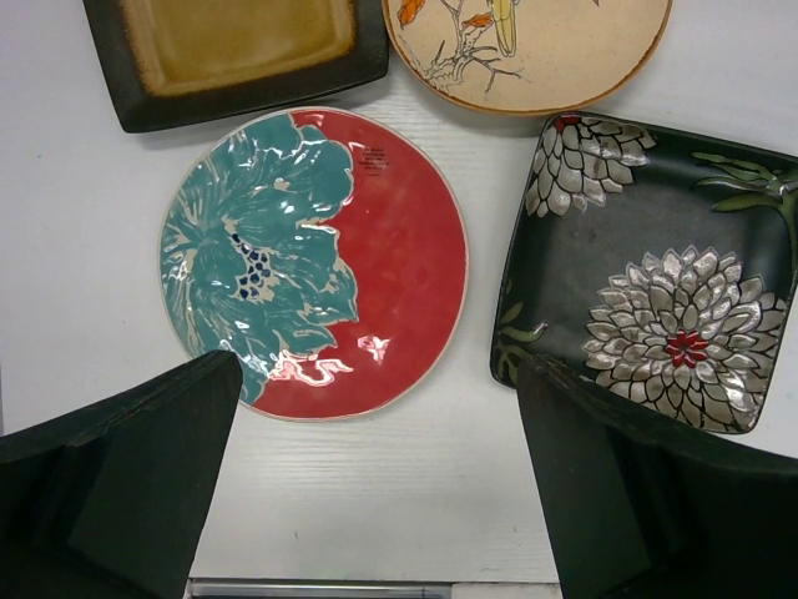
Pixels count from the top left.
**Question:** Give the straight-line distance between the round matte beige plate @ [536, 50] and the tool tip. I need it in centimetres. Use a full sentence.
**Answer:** Measured at the fingertips, my distance to the round matte beige plate @ [536, 50] is 29.0 cm.

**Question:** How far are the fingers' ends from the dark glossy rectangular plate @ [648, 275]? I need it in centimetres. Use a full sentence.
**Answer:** The distance from the fingertips to the dark glossy rectangular plate @ [648, 275] is 27.1 cm.

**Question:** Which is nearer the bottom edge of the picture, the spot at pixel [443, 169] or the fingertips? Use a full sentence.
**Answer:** The fingertips are closer to the bottom edge than the spot at pixel [443, 169].

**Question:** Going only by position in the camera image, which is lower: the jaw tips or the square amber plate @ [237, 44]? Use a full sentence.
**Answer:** In the camera image, the jaw tips appear lower than the square amber plate @ [237, 44].

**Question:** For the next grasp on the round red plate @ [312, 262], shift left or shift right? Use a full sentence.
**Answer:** Relative to the gripper, the round red plate @ [312, 262] is on the left.

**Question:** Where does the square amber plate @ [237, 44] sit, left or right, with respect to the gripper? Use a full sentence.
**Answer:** Compared with the jaws, the square amber plate @ [237, 44] is off to the left.

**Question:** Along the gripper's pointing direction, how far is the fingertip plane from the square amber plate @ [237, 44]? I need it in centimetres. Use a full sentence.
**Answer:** The along-axis distance from the fingertips to the square amber plate @ [237, 44] works out to 27.8 cm.

